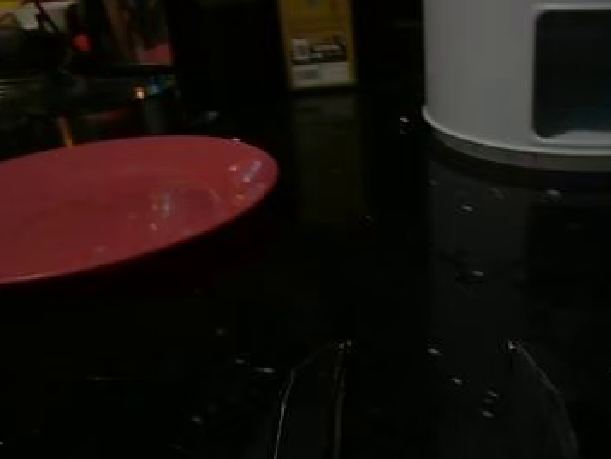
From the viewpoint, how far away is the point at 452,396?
0.22 meters

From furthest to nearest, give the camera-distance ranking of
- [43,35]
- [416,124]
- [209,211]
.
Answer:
[43,35], [416,124], [209,211]

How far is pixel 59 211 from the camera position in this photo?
42.1cm

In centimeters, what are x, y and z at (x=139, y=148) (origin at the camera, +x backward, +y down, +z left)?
(-48.7, -5.5, 11.2)

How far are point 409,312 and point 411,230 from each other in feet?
0.27

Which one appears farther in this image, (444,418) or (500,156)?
(500,156)

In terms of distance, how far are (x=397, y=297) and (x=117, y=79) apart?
0.40 meters

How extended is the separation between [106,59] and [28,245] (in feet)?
0.97

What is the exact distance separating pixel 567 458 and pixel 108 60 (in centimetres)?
60.9

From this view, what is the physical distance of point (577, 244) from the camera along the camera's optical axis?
1.053 feet

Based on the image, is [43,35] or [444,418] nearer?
[444,418]

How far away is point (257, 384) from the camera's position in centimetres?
24.3

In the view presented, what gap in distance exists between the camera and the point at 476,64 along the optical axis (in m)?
0.42

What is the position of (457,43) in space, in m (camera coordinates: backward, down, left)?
(-0.436, -0.117, -0.096)

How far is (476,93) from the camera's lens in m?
0.43

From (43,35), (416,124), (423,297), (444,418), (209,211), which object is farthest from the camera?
(43,35)

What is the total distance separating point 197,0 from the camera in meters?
0.60

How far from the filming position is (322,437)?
0.267 ft

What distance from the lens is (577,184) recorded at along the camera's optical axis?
0.39 m

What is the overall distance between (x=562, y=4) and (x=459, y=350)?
226mm

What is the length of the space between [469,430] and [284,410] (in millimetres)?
135

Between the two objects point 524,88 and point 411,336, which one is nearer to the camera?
point 411,336

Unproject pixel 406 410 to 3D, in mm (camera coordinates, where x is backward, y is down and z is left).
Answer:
(-219, 58, -32)
